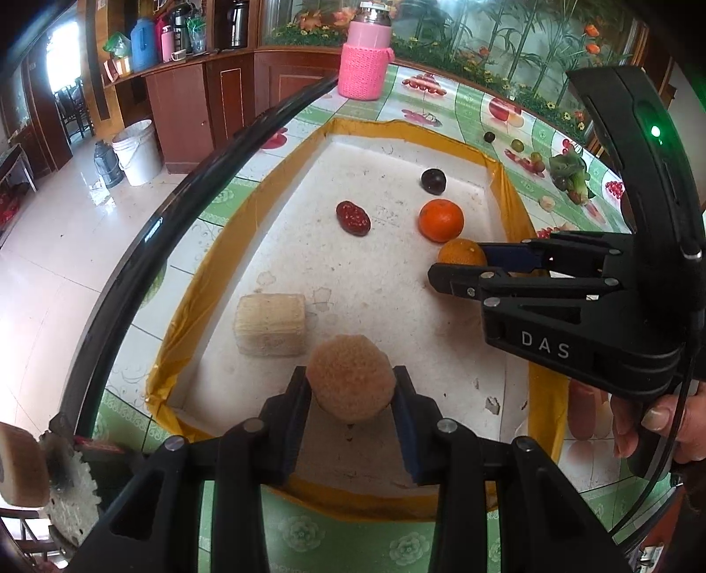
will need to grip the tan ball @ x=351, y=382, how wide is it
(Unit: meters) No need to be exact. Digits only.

0.03

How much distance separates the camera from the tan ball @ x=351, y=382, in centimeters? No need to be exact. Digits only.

10

